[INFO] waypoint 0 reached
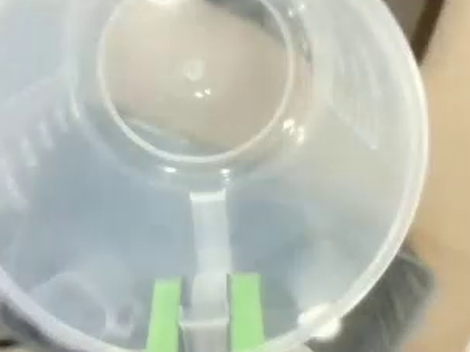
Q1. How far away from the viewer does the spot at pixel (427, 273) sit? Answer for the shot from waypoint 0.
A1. 55.7 centimeters.

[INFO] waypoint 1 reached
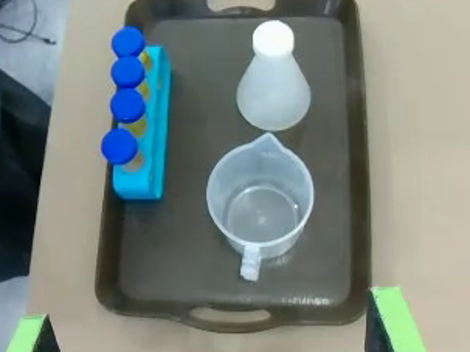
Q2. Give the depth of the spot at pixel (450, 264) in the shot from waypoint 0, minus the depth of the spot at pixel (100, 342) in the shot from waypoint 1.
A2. 9.0 centimeters.

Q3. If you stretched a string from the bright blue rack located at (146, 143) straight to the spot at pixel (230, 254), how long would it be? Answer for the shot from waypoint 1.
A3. 14.9 centimeters.

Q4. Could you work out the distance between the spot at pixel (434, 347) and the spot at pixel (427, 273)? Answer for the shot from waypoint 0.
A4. 20.3 centimeters.

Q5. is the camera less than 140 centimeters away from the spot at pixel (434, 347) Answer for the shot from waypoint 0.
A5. Yes.

